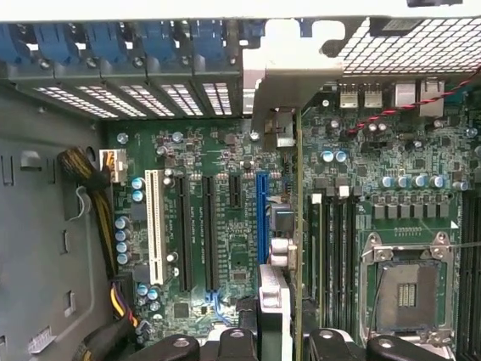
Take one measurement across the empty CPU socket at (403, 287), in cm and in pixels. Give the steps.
Real size ≈ 7.7 cm
Endpoints: (360, 287), (453, 287)
Size in the image = 453 - 360 = 93 px
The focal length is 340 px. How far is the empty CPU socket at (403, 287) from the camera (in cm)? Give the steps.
Distance from the camera = focal length · real size / size in the image = 340 · 7.7 / 93 = 28.2 cm
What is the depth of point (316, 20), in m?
0.11
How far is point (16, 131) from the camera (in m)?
0.16
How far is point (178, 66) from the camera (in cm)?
14.5
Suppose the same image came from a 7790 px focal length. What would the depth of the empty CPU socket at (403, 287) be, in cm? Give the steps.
Distance from the camera = focal length · real size / size in the image = 7790 · 7.7 / 93 = 645.0 cm
